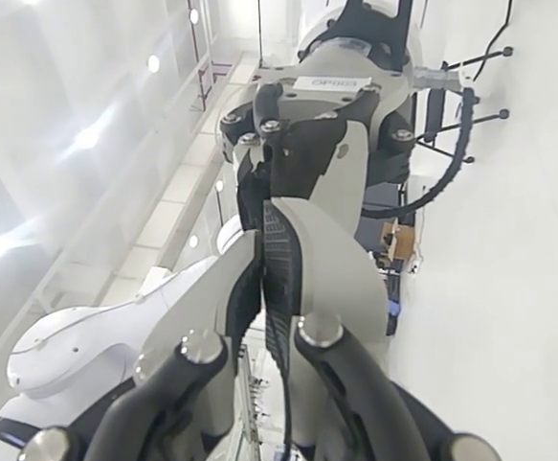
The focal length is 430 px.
Operator: The spot at 506,276 is how far from the camera?
Robot: 2.30 meters
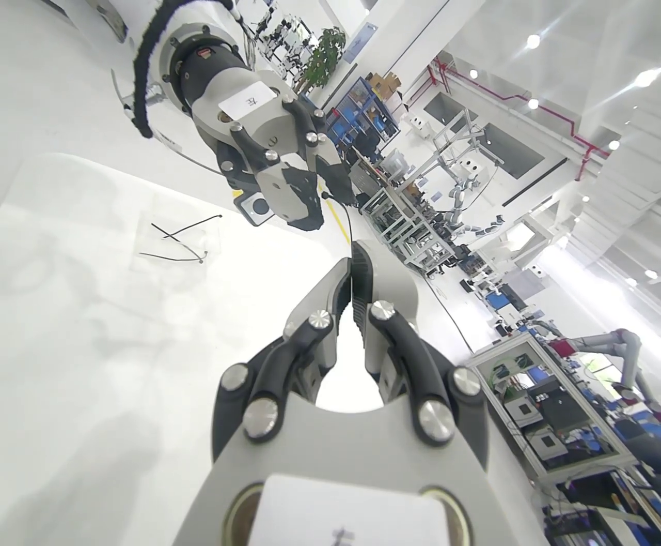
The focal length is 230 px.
Operator: The spot at 528,71 is how far from the camera?
Robot: 5.23 meters
